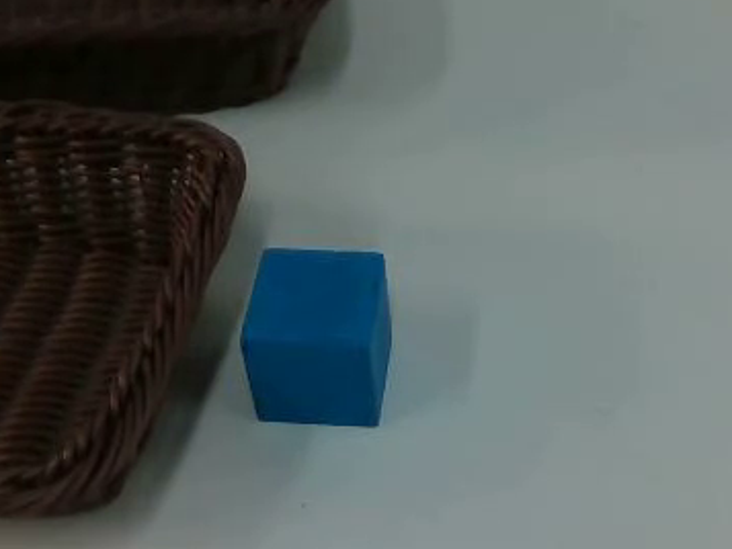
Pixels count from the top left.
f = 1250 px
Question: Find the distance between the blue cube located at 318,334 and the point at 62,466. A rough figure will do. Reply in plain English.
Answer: The distance from the blue cube located at 318,334 to the point at 62,466 is 4 inches.

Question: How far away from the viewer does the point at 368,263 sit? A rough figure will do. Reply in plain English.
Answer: Along the camera's viewing axis, the point at 368,263 is 19 inches out.

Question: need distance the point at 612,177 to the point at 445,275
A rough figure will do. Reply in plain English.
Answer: Going straight from the point at 612,177 to the point at 445,275 covers 4 inches.

